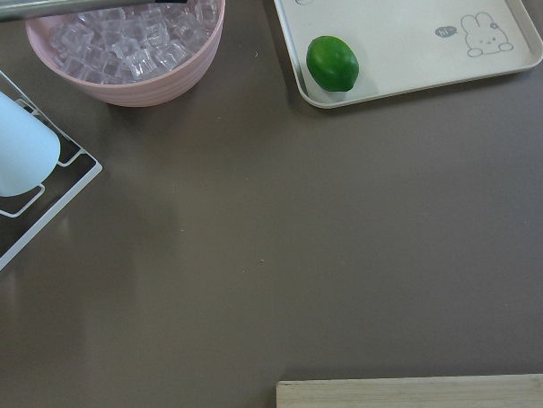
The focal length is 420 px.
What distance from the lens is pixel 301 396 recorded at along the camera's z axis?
37.5 centimetres

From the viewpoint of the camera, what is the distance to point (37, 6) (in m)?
0.401

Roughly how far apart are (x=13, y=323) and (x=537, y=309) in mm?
519

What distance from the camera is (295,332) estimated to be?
0.409 m

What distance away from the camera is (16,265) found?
0.428 meters

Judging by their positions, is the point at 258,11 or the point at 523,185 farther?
the point at 258,11

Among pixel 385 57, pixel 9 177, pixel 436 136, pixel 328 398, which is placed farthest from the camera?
pixel 385 57

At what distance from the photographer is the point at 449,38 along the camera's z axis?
52.0 cm

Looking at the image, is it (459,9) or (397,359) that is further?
(459,9)

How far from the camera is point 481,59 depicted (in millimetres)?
510

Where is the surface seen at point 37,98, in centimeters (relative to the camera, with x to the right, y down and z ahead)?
(-27.6, -12.4, 49.1)

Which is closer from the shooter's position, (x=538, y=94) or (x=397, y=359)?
(x=397, y=359)

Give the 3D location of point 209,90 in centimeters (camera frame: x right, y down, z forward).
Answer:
(-7.3, -13.5, 49.6)

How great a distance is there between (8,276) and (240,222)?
0.795 feet

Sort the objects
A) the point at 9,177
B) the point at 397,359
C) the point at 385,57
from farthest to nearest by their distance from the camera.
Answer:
the point at 385,57 → the point at 397,359 → the point at 9,177

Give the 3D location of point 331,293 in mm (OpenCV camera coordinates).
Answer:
(61, 90, 421)

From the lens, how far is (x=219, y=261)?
0.431m

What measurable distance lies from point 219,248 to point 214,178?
7.9cm

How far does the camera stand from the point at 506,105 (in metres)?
0.491

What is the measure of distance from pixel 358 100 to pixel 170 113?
0.219 m

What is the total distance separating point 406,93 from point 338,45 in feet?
0.336

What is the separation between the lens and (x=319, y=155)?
1.539ft

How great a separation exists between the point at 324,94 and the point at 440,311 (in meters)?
0.268
